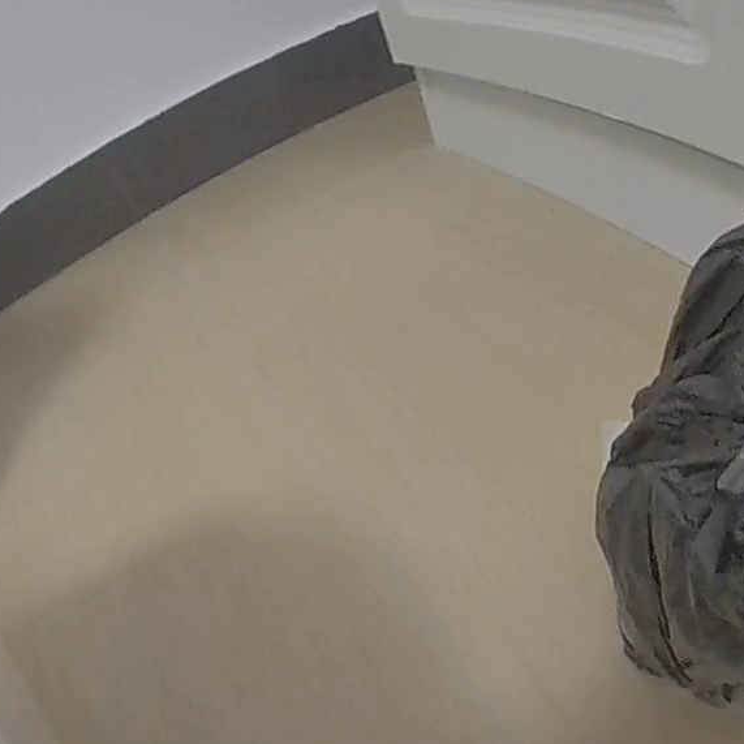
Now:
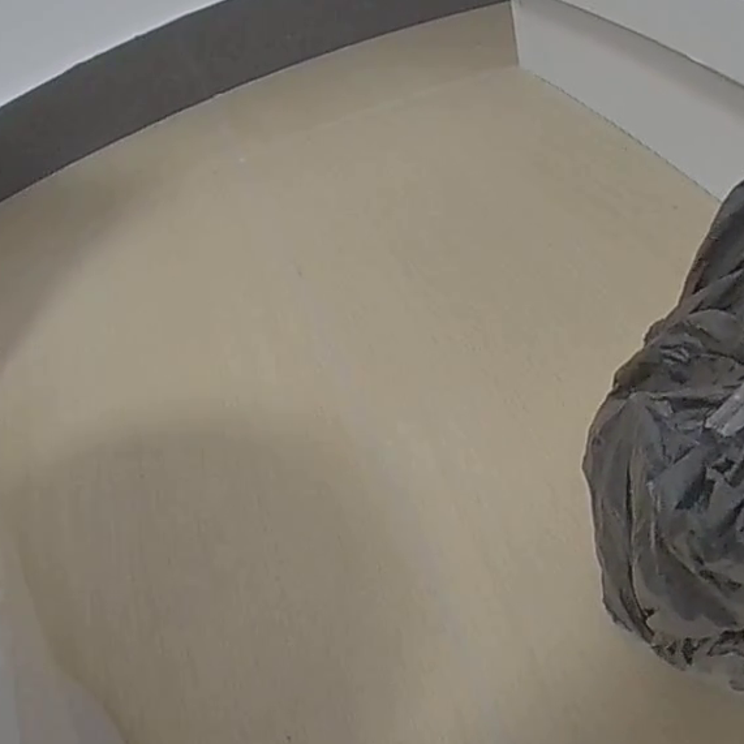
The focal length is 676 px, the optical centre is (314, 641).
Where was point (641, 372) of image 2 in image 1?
[637, 439]
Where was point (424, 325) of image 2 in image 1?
[398, 412]
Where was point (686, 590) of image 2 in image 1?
[729, 642]
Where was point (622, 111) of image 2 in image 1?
[543, 173]
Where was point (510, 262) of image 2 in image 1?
[467, 338]
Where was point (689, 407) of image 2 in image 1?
[698, 471]
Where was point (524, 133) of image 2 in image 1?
[454, 210]
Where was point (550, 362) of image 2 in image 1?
[526, 430]
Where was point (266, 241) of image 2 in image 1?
[228, 352]
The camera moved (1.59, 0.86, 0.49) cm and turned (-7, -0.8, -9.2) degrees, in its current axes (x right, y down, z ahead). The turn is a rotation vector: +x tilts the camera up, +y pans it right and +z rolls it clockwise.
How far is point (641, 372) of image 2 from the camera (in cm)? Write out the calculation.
Same point in image 1: (637, 439)
Lens distortion: too large to triangulate
Estimated depth ~ 15.4 cm
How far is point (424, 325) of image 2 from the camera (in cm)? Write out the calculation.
Same point in image 1: (398, 412)
Lens distortion: too large to triangulate
Estimated depth ~ 34.7 cm
